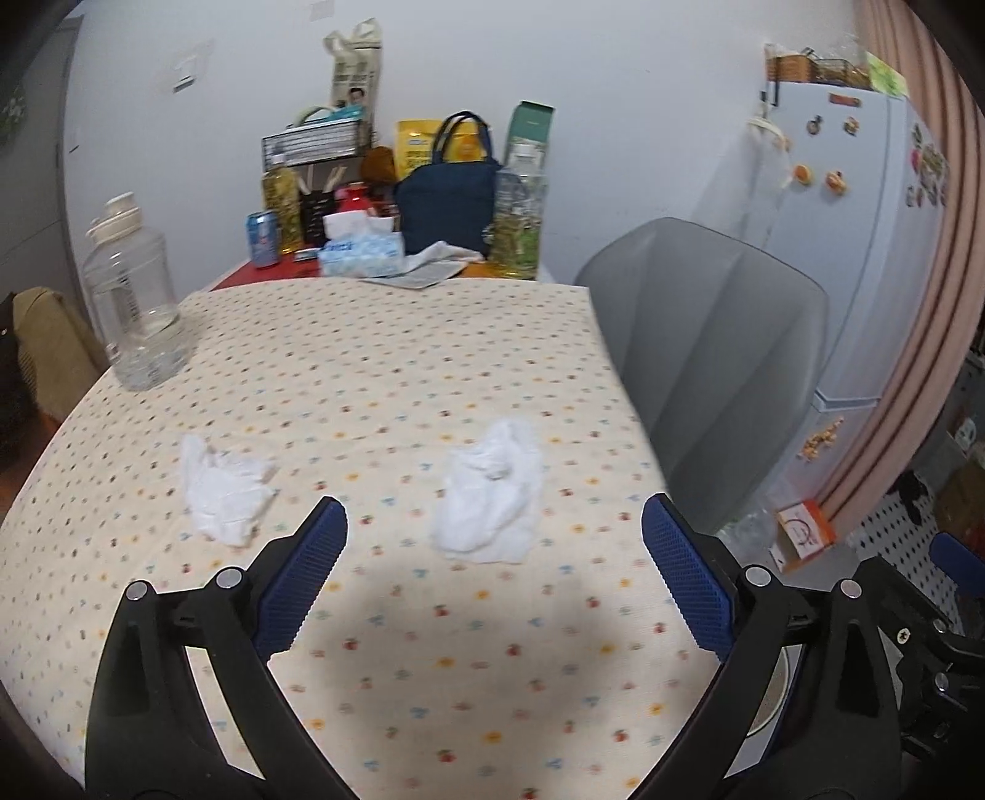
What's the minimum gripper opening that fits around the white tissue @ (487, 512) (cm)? 6.6 centimetres
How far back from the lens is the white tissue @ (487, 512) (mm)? 230 millimetres
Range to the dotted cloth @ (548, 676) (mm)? 159 millimetres
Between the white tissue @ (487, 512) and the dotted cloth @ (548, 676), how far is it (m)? 0.110 metres
